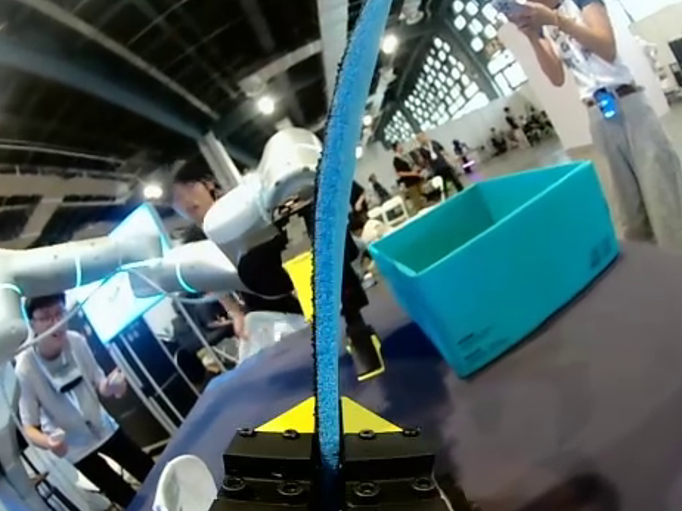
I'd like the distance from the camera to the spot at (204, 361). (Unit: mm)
3652
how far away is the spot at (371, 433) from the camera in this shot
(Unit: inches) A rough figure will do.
3
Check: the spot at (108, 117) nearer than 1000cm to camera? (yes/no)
Yes.
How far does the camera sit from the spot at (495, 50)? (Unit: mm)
5205
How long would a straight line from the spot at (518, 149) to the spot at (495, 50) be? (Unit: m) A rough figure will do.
2.49
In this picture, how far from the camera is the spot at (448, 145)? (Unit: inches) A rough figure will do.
281
